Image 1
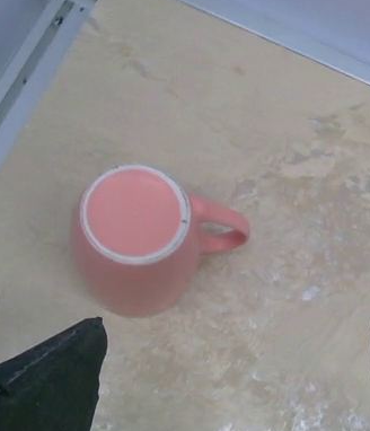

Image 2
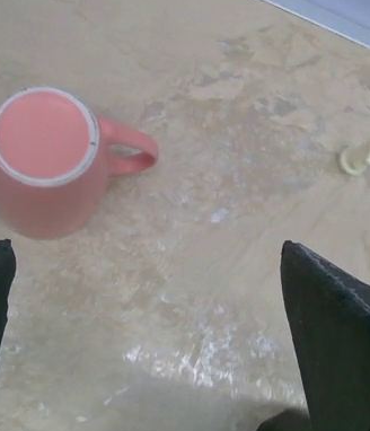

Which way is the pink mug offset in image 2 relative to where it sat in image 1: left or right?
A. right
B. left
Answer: B. left
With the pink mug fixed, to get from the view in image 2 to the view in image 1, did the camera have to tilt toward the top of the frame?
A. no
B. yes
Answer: B. yes
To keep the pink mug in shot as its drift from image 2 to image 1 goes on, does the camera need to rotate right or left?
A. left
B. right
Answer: B. right
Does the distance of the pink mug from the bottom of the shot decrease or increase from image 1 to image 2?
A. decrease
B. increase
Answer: B. increase
